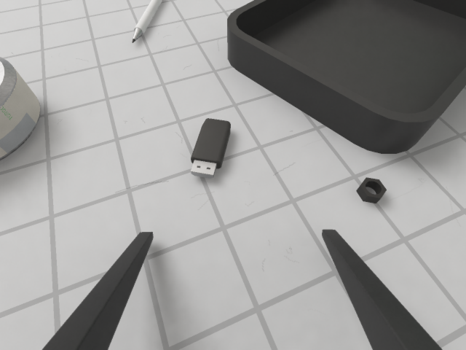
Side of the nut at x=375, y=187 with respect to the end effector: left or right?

right

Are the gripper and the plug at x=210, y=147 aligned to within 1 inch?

no

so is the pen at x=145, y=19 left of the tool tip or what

yes

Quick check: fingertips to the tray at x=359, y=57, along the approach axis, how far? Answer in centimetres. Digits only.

13.0

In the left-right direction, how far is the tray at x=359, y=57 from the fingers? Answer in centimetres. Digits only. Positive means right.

10.4

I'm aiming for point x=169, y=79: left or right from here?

left

